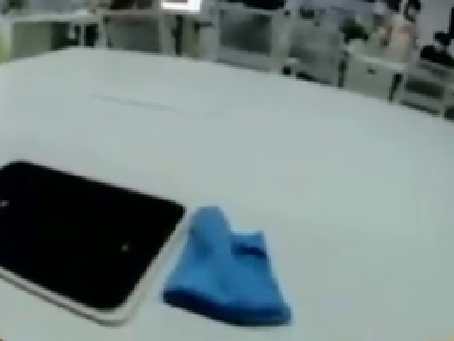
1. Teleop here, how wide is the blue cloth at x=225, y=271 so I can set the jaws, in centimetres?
8.2
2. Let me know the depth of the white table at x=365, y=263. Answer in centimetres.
31.8
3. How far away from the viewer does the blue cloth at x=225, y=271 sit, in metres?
0.263
